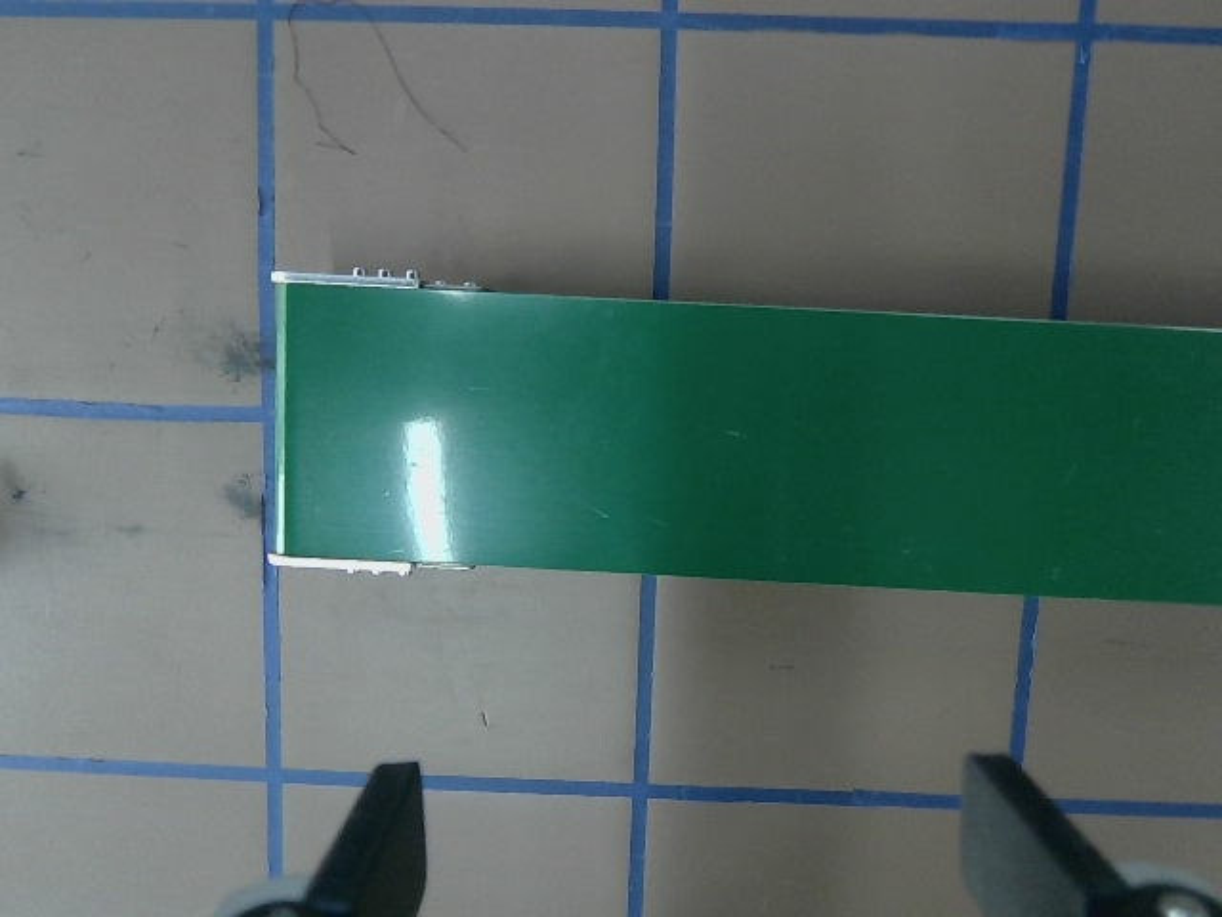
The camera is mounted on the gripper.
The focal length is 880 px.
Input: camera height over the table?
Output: It's 21.6 inches up.
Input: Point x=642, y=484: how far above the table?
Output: It's 2.7 inches up.
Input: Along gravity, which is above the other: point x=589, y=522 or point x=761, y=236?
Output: Point x=589, y=522 is higher.
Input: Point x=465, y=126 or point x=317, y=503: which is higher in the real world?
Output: Point x=317, y=503 is higher.
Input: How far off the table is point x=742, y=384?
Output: Its height is 2.7 inches.
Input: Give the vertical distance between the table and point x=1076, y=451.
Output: Its height is 2.7 inches.
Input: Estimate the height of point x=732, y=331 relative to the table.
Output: It's 2.7 inches up.
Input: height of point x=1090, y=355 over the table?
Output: It's 2.7 inches up.
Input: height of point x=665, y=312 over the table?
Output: It's 2.7 inches up.
